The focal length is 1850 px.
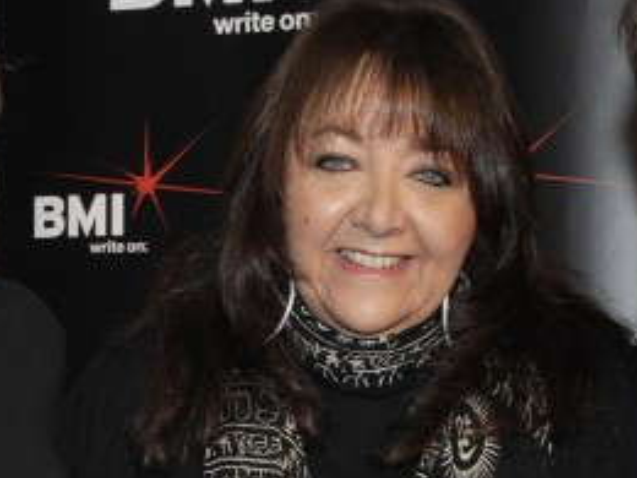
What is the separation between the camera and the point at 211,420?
2.57 m

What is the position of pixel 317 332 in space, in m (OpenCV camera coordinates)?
(0.00, 0.13, 2.62)

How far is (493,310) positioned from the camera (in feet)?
8.60

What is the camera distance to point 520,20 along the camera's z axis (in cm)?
354

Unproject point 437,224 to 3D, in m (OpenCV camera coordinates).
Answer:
(0.16, -0.02, 2.54)

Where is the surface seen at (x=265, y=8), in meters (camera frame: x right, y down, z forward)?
(-0.10, -0.44, 3.61)

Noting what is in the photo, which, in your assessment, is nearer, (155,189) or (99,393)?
(99,393)

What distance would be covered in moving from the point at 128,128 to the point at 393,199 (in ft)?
4.07

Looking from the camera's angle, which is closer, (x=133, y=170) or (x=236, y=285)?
(x=236, y=285)

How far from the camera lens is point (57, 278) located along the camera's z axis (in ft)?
12.2

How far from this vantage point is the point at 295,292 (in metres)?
2.66

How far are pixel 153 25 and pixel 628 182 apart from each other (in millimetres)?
956

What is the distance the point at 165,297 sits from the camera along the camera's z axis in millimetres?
2779

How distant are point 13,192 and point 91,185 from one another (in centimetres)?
17

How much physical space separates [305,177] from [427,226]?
0.18 m

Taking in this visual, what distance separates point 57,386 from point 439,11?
75 centimetres

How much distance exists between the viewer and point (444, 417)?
8.24 ft

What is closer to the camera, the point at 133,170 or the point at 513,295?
the point at 513,295

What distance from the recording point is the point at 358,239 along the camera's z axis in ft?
8.31

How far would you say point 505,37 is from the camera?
3545 millimetres

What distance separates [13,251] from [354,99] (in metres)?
1.36
